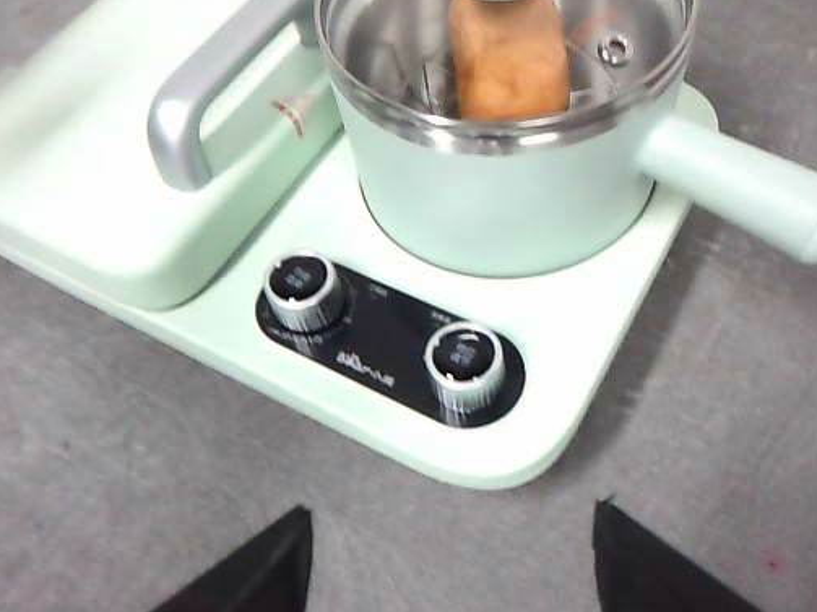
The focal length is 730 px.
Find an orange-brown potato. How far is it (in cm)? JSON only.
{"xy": [509, 43], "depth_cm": 30.4}
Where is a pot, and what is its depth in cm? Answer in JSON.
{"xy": [523, 197], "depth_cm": 29.7}
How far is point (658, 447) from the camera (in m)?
0.358
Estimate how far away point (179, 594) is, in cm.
9.1
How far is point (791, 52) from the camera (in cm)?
49.2
